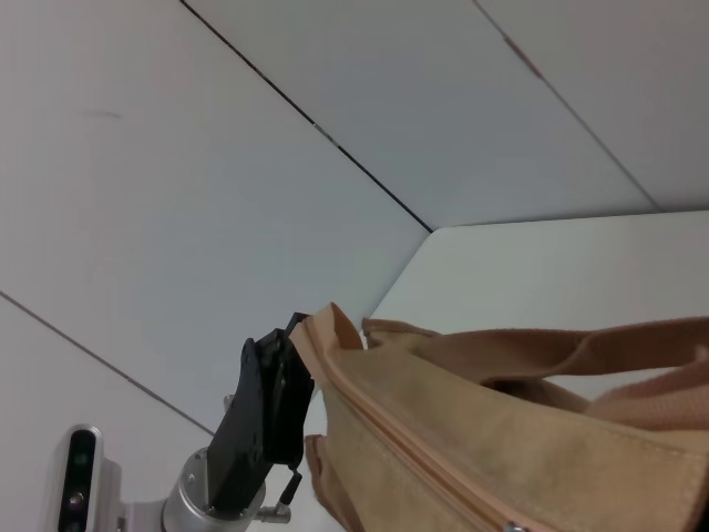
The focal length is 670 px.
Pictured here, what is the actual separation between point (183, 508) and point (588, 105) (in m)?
0.445

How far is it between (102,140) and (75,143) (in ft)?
0.097

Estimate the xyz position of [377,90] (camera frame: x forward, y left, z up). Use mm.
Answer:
(741, -17, 195)

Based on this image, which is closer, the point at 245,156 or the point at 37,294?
the point at 37,294

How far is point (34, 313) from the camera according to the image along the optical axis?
2.565 feet

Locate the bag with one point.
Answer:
(553, 453)

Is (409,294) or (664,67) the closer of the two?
(664,67)

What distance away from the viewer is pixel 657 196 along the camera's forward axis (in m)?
0.602

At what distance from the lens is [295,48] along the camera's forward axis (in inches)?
30.60

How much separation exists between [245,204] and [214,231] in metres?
0.054

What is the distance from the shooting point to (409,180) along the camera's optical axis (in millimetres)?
884

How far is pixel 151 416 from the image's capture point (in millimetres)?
837

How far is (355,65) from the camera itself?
2.386 feet

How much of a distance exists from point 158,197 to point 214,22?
23.0 cm

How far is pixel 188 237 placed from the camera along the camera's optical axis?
2.789 feet

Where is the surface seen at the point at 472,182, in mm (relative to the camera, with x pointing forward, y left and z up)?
(785, -129, 100)

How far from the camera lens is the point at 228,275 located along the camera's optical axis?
87.1cm

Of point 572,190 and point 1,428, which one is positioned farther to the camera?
point 1,428
